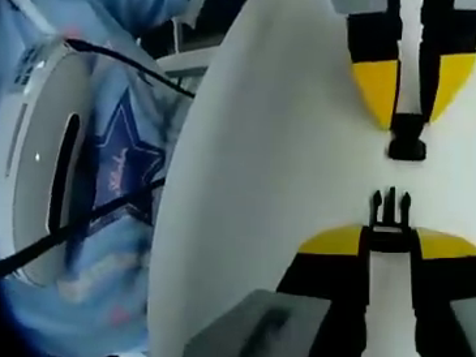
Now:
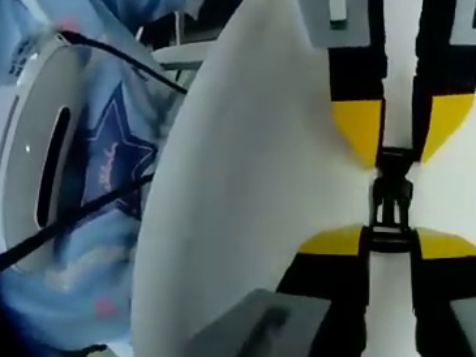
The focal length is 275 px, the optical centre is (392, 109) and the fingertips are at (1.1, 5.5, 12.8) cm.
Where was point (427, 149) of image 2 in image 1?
[436, 107]
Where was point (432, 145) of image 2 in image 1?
[441, 103]
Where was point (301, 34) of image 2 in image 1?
[325, 4]
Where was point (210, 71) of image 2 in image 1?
[226, 57]
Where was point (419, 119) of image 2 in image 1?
[426, 82]
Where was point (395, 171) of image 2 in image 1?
[409, 132]
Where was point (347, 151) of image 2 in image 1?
[365, 113]
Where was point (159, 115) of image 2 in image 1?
[166, 120]
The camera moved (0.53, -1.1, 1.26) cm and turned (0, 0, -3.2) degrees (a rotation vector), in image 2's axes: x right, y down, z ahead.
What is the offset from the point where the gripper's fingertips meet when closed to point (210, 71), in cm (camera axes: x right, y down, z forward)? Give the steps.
Match in image 1: (226, 57)
Lens distortion: too large to triangulate
Depth ~ 18.0 cm
Right of the camera ~ -14.3 cm
Down from the camera ~ -3.0 cm
From the fingertips = (right, down, depth) - fingertips = (-14.3, -3.0, 18.0) - (1.1, 5.5, 12.8) = (-15.4, -8.5, 5.2) cm
Between the fingers? no
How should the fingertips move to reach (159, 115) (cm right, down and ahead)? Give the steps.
Match in image 1: (166, 120)
Lens distortion: too large to triangulate
Depth ~ 20.6 cm
Right of the camera ~ -23.9 cm
Down from the camera ~ 0.6 cm
From the fingertips = (right, down, depth) - fingertips = (-23.9, 0.6, 20.6) - (1.1, 5.5, 12.8) = (-25.0, -4.9, 7.8) cm
Between the fingers? no
